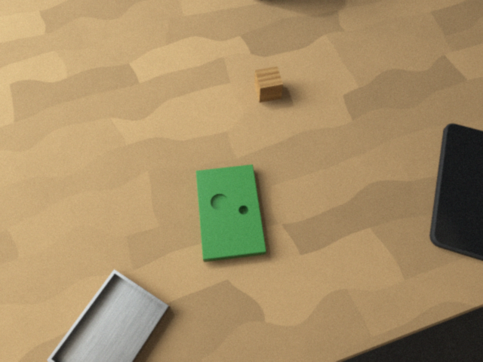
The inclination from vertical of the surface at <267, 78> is 90 deg.
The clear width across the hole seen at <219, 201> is 1.8 cm.
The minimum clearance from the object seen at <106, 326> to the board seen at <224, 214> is 5.0 cm.
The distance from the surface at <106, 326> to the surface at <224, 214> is 14.5 cm.
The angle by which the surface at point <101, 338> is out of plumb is 90 deg.
